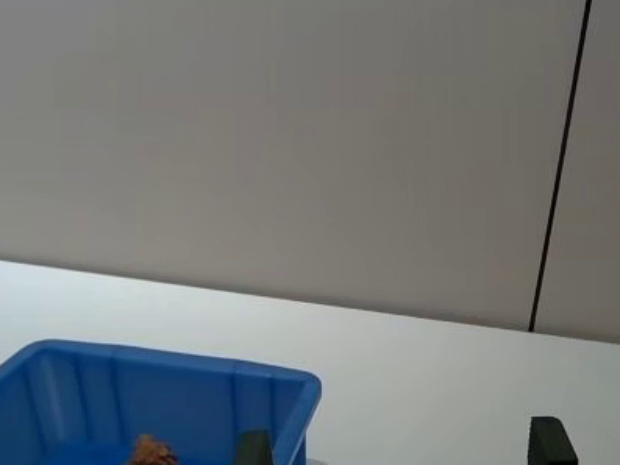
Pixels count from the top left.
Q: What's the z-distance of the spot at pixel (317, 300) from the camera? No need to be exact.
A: 59 cm.
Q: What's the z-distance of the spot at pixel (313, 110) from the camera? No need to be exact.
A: 53 cm.
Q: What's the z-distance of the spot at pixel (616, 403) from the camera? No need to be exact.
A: 44 cm.
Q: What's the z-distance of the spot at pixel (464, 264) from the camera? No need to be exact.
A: 54 cm.
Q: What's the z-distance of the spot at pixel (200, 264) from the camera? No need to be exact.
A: 61 cm.
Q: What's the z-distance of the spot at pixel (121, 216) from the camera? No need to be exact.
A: 62 cm.
